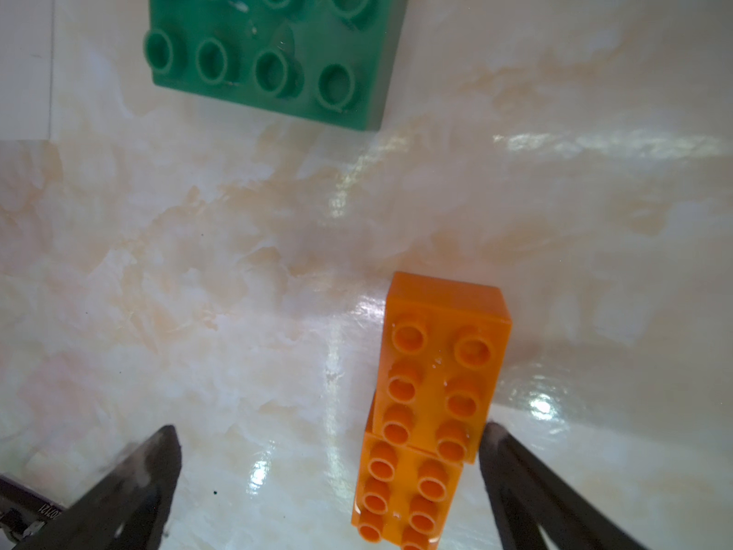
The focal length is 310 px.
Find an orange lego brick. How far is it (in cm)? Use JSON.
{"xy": [405, 490], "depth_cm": 10.6}
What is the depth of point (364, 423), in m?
0.129
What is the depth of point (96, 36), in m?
0.113
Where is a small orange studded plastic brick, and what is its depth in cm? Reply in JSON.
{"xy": [448, 319], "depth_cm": 8.1}
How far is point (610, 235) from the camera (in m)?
0.082
